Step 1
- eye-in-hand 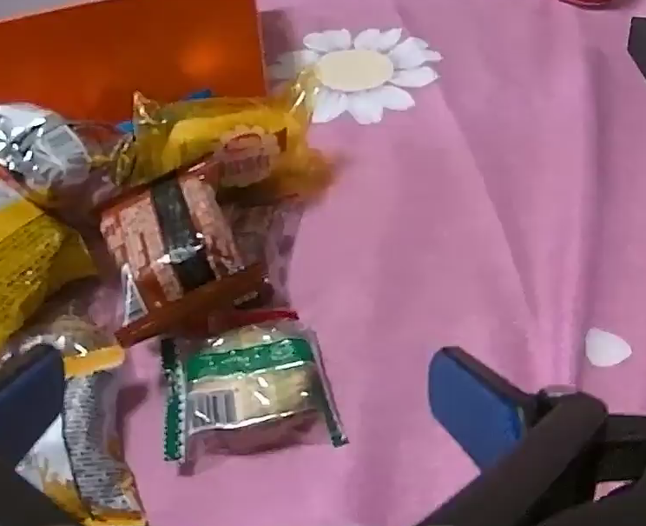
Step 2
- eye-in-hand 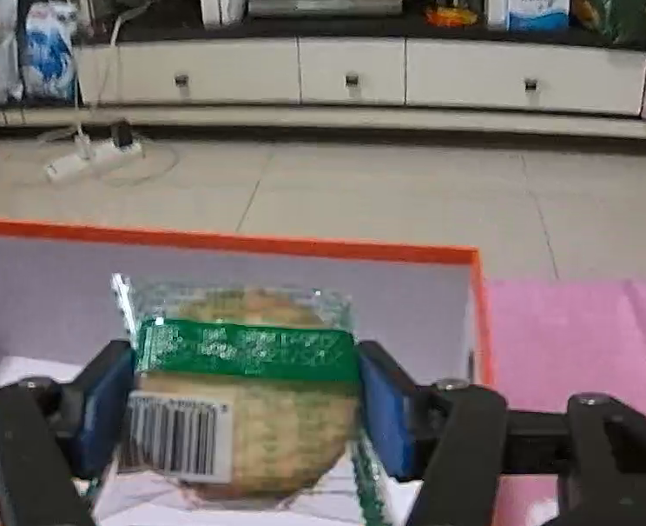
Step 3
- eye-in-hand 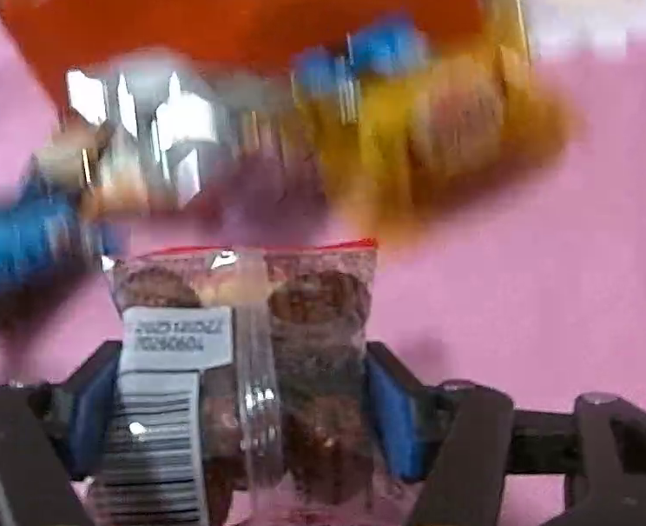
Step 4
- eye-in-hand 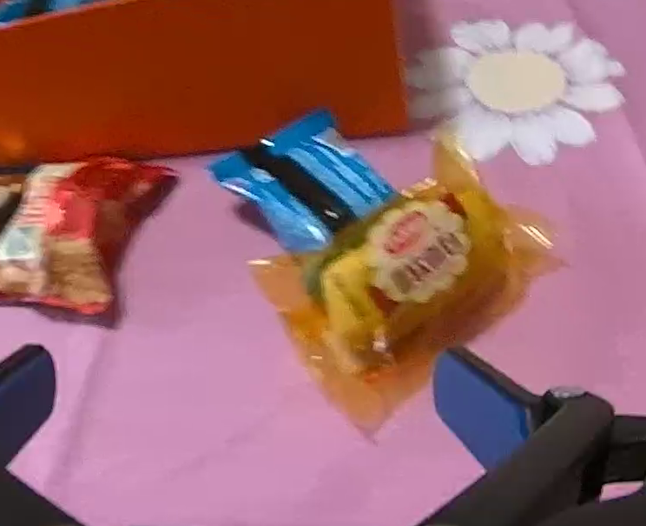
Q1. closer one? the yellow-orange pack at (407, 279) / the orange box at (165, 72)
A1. The yellow-orange pack

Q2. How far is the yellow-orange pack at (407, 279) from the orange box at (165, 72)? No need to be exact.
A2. Approximately 17 cm

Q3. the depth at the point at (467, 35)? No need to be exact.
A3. Approximately 39 cm

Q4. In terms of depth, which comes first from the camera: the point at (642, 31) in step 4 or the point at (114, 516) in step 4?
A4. The point at (114, 516) in step 4

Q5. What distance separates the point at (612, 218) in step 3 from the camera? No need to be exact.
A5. Approximately 23 cm

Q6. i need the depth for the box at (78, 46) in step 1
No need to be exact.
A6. Approximately 38 cm

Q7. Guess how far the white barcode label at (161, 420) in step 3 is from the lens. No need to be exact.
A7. Approximately 11 cm

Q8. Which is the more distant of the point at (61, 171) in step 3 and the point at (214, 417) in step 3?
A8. The point at (61, 171) in step 3

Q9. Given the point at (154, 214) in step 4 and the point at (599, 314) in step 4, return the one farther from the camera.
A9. The point at (154, 214) in step 4

